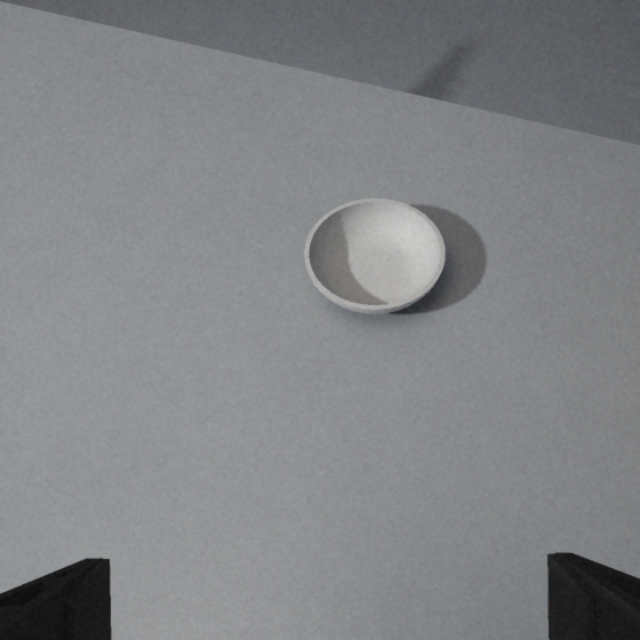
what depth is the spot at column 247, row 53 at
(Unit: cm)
About 193.4 cm.
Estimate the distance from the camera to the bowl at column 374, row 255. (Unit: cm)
About 39.9 cm.
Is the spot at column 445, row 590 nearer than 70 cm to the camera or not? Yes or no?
Yes.
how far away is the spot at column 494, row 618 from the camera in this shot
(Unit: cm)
About 28.6 cm.
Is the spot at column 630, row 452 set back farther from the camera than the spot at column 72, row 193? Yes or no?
No.
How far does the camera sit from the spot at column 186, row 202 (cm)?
About 44.1 cm.
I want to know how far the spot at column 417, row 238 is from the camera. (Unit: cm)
About 39.5 cm.
